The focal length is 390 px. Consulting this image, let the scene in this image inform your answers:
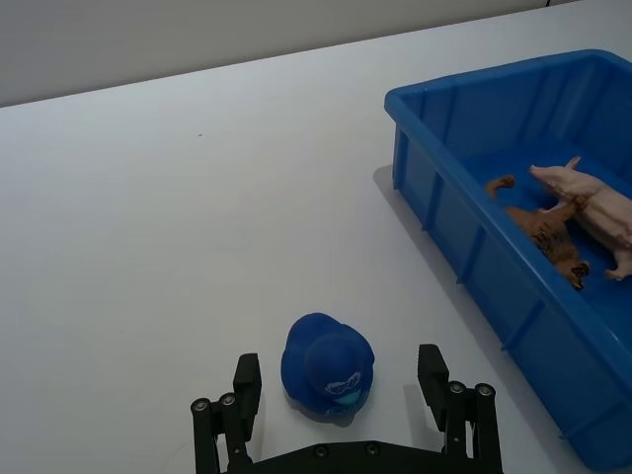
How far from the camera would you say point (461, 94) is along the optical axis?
26.5 cm

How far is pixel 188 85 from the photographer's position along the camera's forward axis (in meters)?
0.421

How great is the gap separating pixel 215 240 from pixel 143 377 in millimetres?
99

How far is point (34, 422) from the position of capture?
0.199 meters

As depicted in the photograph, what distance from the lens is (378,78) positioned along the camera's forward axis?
0.414 meters

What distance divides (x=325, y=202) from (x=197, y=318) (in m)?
0.123

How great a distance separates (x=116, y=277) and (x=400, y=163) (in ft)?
0.679

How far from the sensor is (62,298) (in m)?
0.247

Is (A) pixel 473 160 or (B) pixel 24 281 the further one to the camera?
(A) pixel 473 160

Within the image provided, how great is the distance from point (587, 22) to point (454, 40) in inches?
7.29

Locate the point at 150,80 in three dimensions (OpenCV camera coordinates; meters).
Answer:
(-0.187, -0.169, 0.433)

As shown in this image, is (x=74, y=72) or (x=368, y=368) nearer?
(x=368, y=368)

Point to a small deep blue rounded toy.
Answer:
(328, 364)

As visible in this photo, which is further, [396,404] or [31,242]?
[31,242]

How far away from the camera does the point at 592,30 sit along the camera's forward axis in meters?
0.480

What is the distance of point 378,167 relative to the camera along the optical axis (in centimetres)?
31.8

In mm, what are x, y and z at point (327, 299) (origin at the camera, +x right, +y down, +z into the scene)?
(6, 42, 239)

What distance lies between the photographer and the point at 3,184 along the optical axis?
1.057ft
